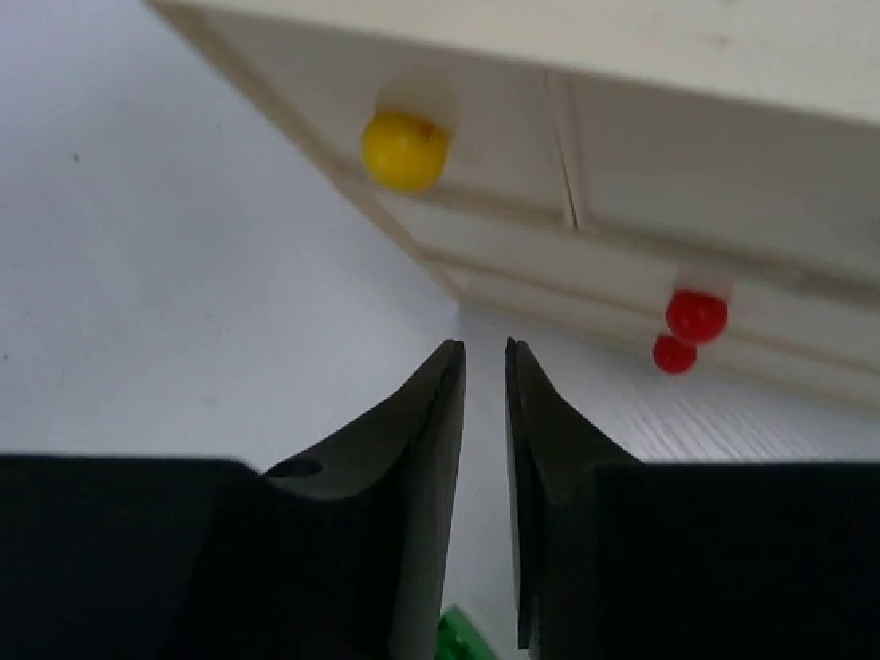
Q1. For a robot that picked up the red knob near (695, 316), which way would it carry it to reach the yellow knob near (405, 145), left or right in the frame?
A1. left

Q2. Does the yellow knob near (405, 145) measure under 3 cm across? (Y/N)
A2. Y

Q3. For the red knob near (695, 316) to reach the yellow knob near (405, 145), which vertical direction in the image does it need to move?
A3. up

